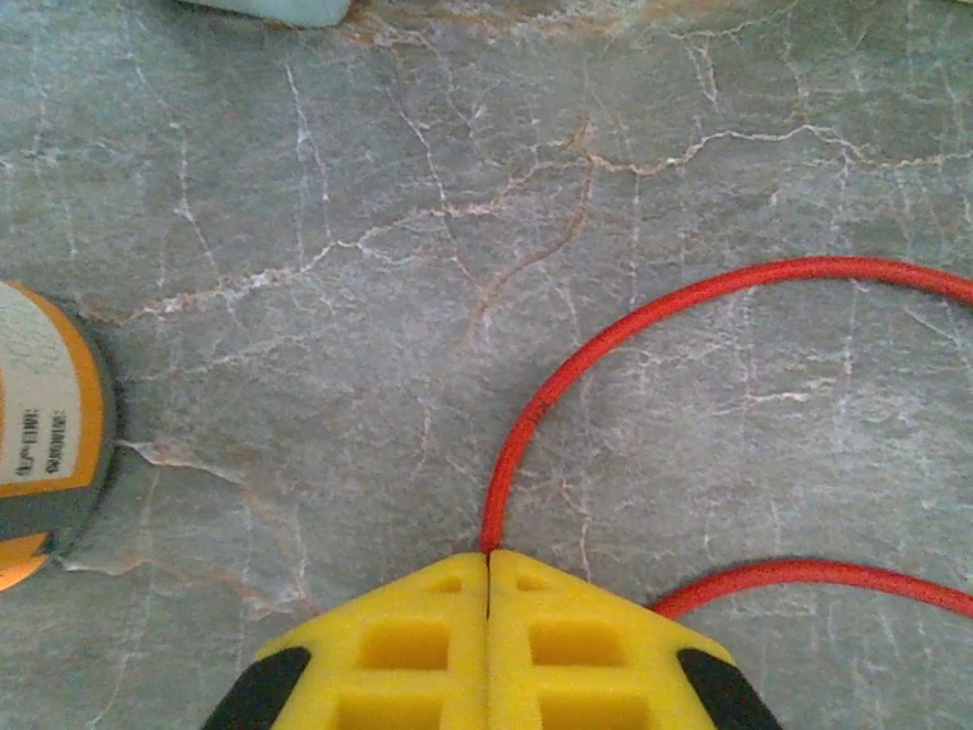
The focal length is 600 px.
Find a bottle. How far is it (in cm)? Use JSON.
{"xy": [55, 387], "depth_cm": 8.6}
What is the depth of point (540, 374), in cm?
9.9
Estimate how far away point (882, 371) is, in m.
0.096
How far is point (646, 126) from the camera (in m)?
0.103
